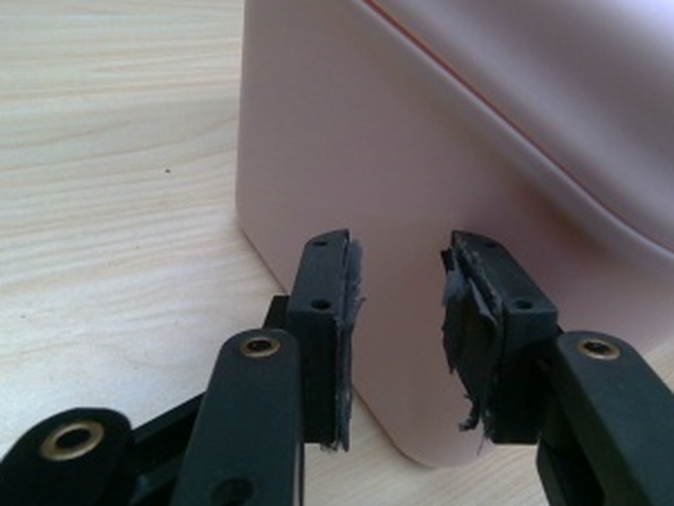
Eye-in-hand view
estimated depth of the box @ column 558, row 115 - 88 mm.
the box @ column 558, row 115 / the spot at pixel column 193, row 198 distance - 176 mm.
camera range to the spot at pixel column 77, row 124 - 242 mm.
the spot at pixel column 77, row 124 ↔ the spot at pixel column 148, row 404 distance - 151 mm.
more remote of the spot at pixel column 451, row 229 and the spot at pixel column 193, row 198 - The spot at pixel column 193, row 198.
the spot at pixel column 41, row 220 to the spot at pixel column 451, row 229 dist - 179 mm.
